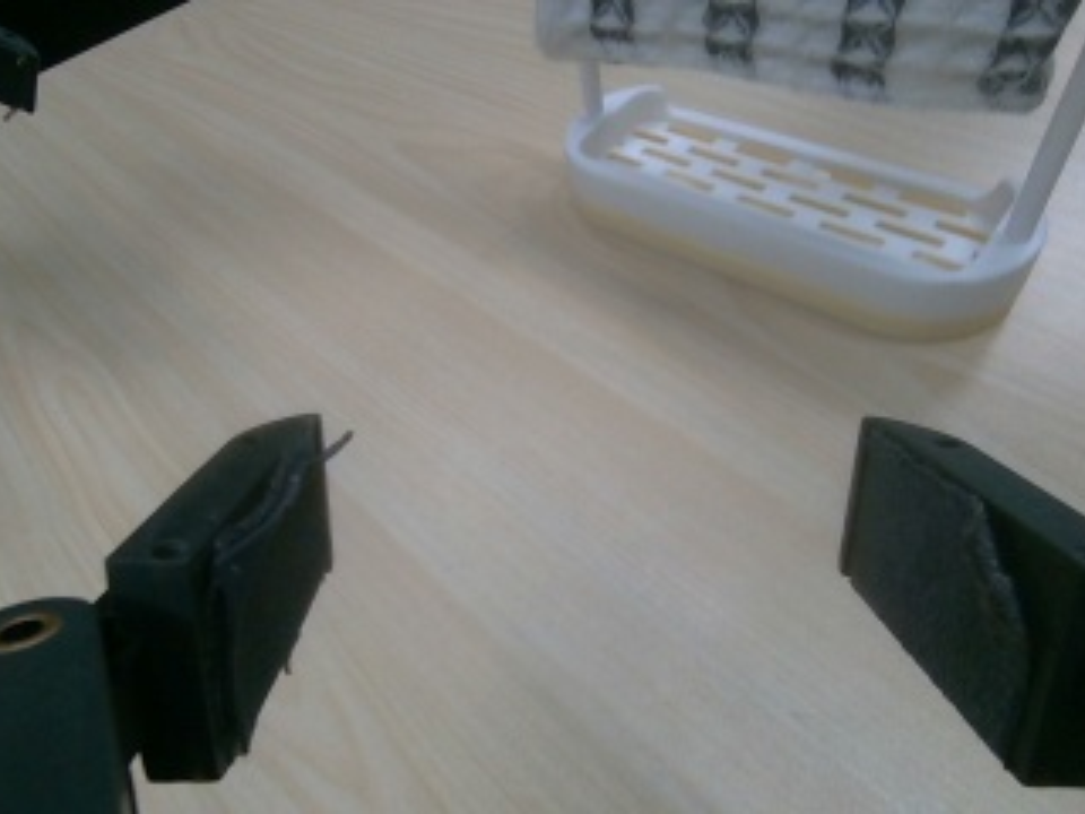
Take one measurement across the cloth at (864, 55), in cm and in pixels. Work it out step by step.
True size ≈ 13.1 cm
Edges: (550, 55), (1049, 55)
Size in pixels = 1049 - 550 = 499 px
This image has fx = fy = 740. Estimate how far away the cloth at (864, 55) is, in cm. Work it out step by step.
Distance = focal length * true size / size in pixels = 740 * 13.1 / 499 = 19.4 cm
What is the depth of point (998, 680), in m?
0.074
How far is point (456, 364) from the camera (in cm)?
25.6
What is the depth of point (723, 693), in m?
0.175
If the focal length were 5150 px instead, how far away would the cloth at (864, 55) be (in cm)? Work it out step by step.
Distance = focal length * true size / size in pixels = 5150 * 13.1 / 499 = 135.2 cm
